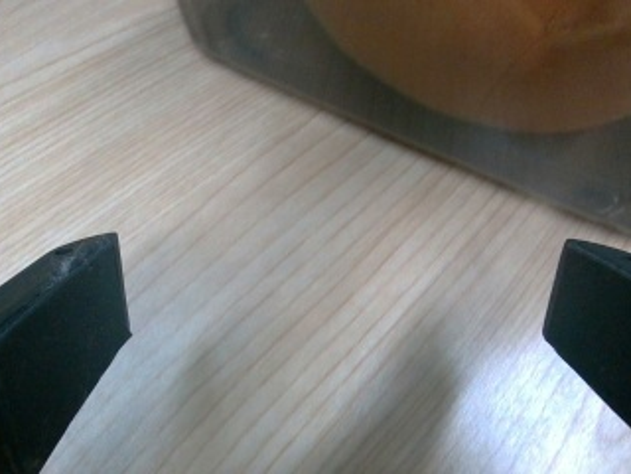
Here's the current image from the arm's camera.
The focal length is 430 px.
I want to know how far the point at (273,89) is from the camera.
16.0 cm, roughly.
In three-dimensional space, how far apart are the point at (99,70) and the point at (389,149)?
Around 11.4 cm, point to point.
The point at (294,457) and the point at (14,20): how much farther off is the second one?
6.1 cm farther.
Estimate how far from the lens the point at (99,70) is.
16.0 cm or so.
